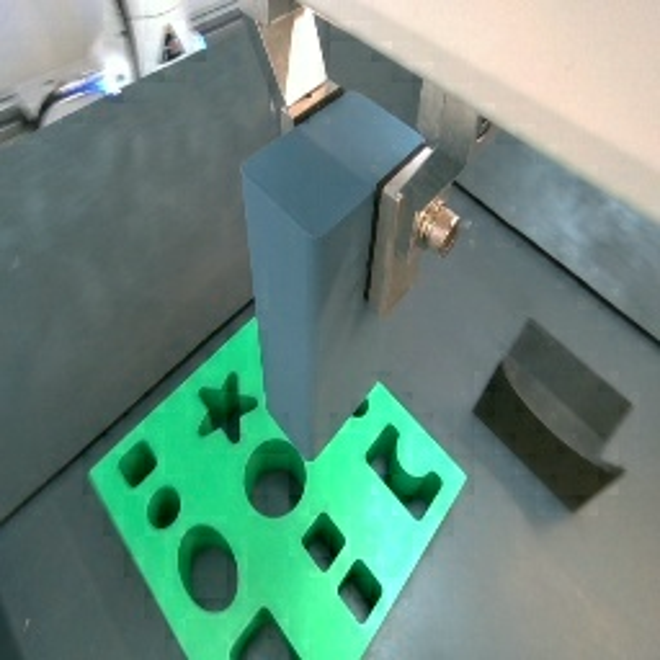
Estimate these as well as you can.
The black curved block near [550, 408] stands 0.062m high.
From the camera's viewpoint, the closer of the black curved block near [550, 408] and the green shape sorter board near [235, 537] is the green shape sorter board.
